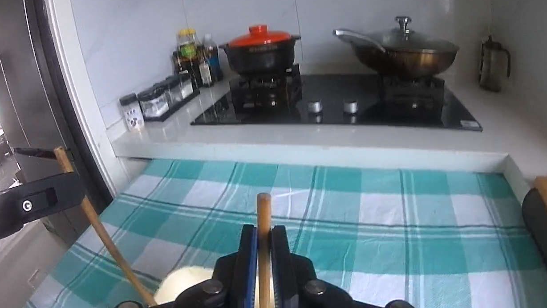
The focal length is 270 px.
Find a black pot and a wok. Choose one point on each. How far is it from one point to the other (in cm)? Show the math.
Black pot: at (275, 57), depth: about 73.6 cm
Wok: at (403, 53), depth: about 53.8 cm
Gap across the image: about 29.4 cm
Depth gap = 73.6 - 53.8 = 19.8 cm
Total distance = sqrt(gap across the image^2 + depth gap^2) = sqrt(29.4^2 + 19.8^2) = 35.4 cm
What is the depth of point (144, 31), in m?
0.832
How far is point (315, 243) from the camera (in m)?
0.402
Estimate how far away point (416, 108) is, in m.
0.613
